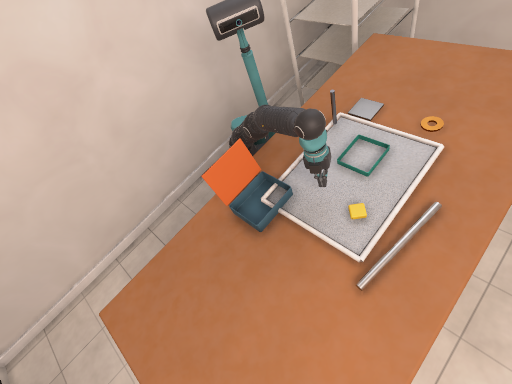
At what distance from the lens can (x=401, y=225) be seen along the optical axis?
0.836 metres

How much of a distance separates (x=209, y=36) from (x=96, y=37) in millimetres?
689

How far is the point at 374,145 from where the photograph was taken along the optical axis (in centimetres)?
101.5

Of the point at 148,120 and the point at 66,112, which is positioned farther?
the point at 148,120

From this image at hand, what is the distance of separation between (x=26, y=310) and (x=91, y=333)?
419 millimetres

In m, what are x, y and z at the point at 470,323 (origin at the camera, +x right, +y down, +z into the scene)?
(0.955, 0.585, 1.282)

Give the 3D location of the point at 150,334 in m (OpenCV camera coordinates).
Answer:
(-0.314, 0.425, 0.858)

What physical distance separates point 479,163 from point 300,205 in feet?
1.822

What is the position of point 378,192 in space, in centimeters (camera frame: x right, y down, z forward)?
(38.5, 0.2, 90.6)

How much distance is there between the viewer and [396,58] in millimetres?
1267

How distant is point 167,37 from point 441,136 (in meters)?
1.501

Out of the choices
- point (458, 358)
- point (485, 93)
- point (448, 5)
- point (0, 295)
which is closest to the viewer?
point (485, 93)

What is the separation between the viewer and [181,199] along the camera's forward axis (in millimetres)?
2210

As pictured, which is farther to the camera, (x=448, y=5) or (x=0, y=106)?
(x=448, y=5)

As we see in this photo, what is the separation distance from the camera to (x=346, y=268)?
2.656 ft

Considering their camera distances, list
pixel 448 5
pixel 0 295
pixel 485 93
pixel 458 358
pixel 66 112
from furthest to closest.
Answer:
1. pixel 448 5
2. pixel 0 295
3. pixel 66 112
4. pixel 458 358
5. pixel 485 93

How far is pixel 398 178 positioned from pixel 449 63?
0.624 metres

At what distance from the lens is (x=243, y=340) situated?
2.547 feet

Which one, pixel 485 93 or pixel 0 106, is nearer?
pixel 485 93

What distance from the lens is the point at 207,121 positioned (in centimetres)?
212.7

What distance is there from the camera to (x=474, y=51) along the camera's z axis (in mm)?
1158

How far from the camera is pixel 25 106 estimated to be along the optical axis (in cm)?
133.4

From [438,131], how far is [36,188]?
186.4 centimetres
